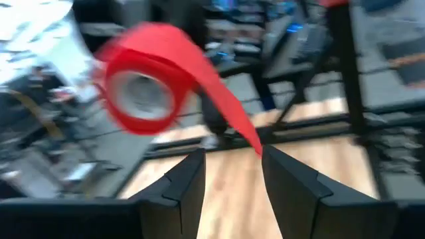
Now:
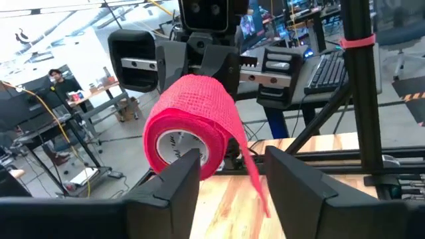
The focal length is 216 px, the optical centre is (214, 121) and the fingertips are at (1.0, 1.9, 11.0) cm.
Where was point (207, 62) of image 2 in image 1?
[169, 13]
